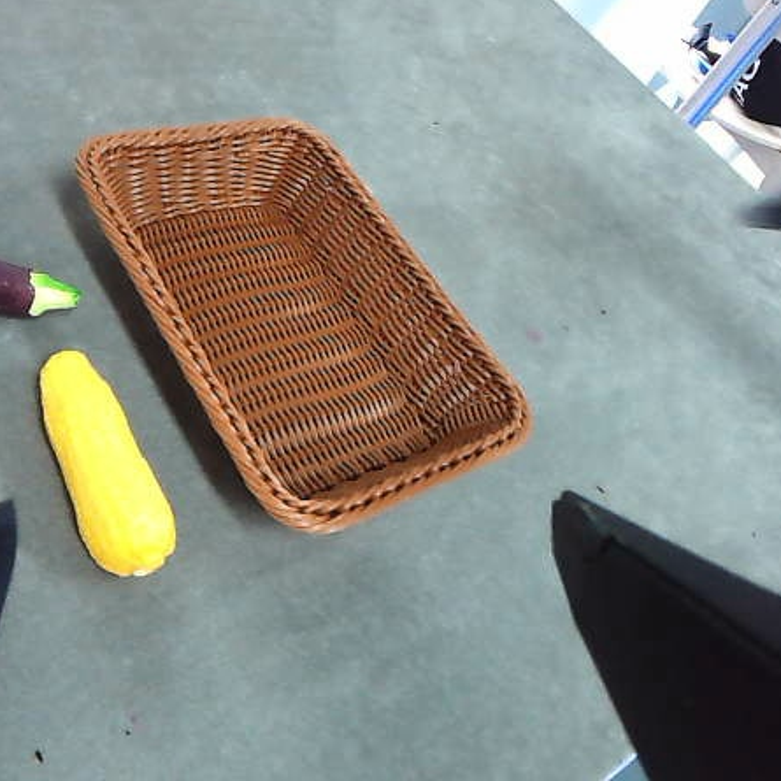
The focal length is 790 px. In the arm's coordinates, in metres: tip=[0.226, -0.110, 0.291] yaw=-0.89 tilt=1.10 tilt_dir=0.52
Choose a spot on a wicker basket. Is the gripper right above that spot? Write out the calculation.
Wicker basket: at (350, 390)
Spot straight below the gripper: below the image
Error right in the image ≈ 0.123 m
Error up in the image ≈ 0.260 m
Image right, in the arm's axes = (cos(yaw), sin(yaw)) = (cos(-0.89), sin(-0.89)) = (0.629, -0.777)
Image up, in the arm's axes = (-sin(yaw), cos(yaw)) = (0.777, 0.629)
Move = error right · image right + error up · image up = 0.123 · (0.629, -0.777) + 0.260 · (0.777, 0.629) = (0.279, 0.068) m
Target = tip + move = (0.226, -0.110) + (0.279, 0.068) = (0.505, -0.042) m
Distance to move = √(0.279² + 0.068²) = 0.287 m
Lined up (within 0.02 m)? 0.287 ≥ 0.02, so no
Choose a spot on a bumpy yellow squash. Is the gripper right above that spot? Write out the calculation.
Bumpy yellow squash: at (123, 513)
Spot straight below the gripper: below the image
Error right in the image ≈ -0.012 m
Error up in the image ≈ 0.132 m
Image right, in the arm's axes = (cos(yaw), sin(yaw)) = (cos(-0.89), sin(-0.89)) = (0.629, -0.777)
Image up, in the arm's axes = (-sin(yaw), cos(yaw)) = (0.777, 0.629)
Move = error right · image right + error up · image up = -0.012 · (0.629, -0.777) + 0.132 · (0.777, 0.629) = (0.095, 0.092) m
Target = tip + move = (0.226, -0.110) + (0.095, 0.092) = (0.321, -0.018) m
Distance to move = √(0.095² + 0.092²) = 0.132 m
Lined up (within 0.02 m)? 0.132 ≥ 0.02, so no
